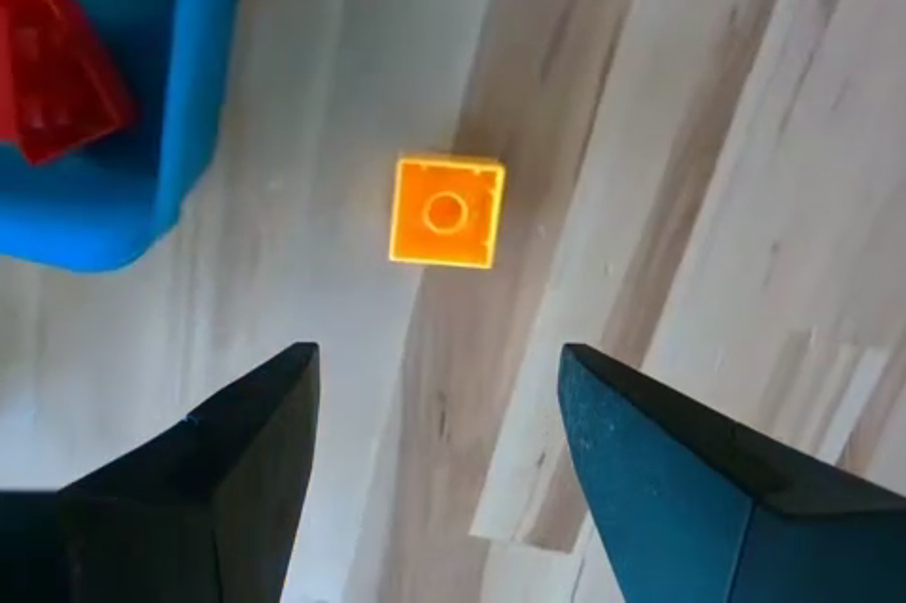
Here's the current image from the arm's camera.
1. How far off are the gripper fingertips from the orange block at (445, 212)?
About 0.090 m from the orange block at (445, 212).
